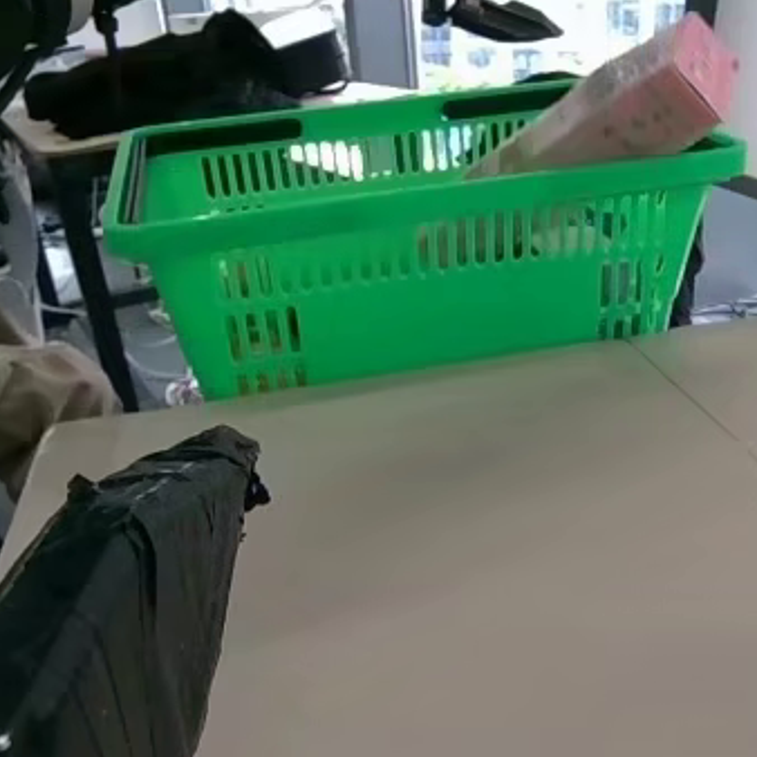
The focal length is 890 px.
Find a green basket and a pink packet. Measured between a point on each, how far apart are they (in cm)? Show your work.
Green basket: pixel (323, 247), depth ≈ 52.3 cm
Pink packet: pixel (652, 101), depth ≈ 51.0 cm
Offset in the image plane ≈ 20.8 cm
Depth offset = 52.3 − 51.0 = 1.3 cm
Straight-line distance = √(offset in the image plane² + depth offset²) = √(20.8² + 1.3²) = 20.8 cm
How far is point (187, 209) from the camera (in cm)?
72.5
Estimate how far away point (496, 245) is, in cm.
55.4
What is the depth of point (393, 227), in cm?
52.3
